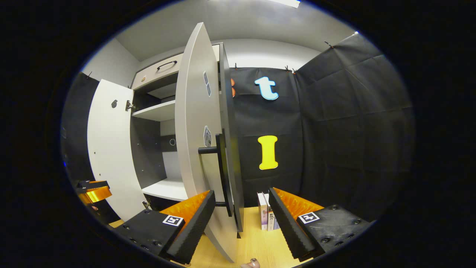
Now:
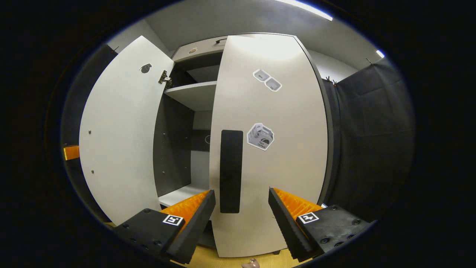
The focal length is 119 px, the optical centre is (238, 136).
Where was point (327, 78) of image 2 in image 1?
[286, 67]
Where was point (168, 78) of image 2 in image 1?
[131, 105]
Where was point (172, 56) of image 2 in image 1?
[132, 84]
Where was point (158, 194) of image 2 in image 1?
[141, 187]
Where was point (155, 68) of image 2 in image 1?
[120, 101]
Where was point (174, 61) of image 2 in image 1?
[133, 89]
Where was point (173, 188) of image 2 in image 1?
[152, 181]
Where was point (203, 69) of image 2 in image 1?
[159, 89]
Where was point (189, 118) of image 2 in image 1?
[156, 129]
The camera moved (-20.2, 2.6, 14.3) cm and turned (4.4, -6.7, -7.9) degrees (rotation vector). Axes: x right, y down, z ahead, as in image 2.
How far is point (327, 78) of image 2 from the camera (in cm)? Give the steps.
In image 1: (286, 67)
Lens distortion: too large to triangulate
Estimated depth: about 86.5 cm
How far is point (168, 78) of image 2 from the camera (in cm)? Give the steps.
In image 1: (131, 105)
Lens distortion: too large to triangulate
Estimated depth: about 33.1 cm
